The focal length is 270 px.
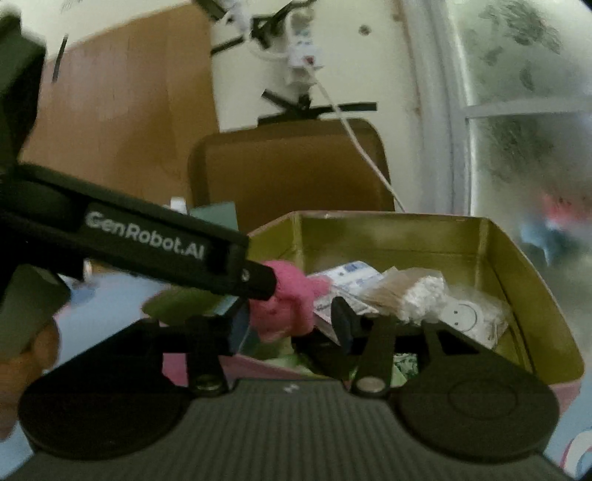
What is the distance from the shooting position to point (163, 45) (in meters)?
0.397

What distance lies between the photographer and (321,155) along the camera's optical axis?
0.464 m

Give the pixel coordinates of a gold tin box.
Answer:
(525,266)

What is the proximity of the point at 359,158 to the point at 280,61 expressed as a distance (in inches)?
9.31

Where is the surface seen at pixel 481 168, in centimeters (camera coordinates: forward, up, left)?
(40.5, 12.7, -35.5)

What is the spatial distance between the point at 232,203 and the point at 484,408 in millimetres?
427

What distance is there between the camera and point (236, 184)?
47.3 centimetres

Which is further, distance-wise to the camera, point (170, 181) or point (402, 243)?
point (170, 181)

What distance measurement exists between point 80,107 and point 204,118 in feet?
0.981

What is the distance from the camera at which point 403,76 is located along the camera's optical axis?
1.510ft

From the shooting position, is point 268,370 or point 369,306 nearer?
point 268,370

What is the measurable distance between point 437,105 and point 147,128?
1.832 ft

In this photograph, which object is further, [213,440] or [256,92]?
[256,92]

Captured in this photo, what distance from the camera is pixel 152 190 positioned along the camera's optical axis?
48.7 cm

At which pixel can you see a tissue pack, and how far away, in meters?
(348,275), 0.308 meters

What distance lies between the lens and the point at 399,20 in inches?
16.58

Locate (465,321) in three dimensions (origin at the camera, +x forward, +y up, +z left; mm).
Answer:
(194, -72, -152)

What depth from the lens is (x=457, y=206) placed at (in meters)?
0.473

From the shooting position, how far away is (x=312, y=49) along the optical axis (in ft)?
1.275
